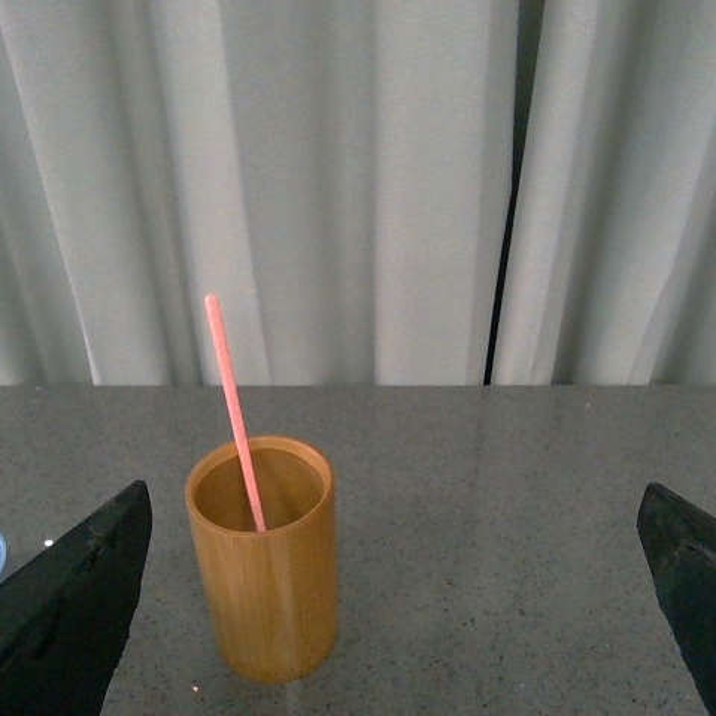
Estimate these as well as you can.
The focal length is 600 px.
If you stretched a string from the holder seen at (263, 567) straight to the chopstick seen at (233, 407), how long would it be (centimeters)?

Best guess: 9.1 cm.

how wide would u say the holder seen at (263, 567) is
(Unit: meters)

I'd say 0.073 m.

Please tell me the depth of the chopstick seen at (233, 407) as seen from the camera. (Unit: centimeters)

Roughly 34.0 cm from the viewpoint.

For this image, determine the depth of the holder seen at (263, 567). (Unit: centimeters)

Estimated at 29.8 cm.

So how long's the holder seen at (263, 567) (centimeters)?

Roughly 14.5 cm.

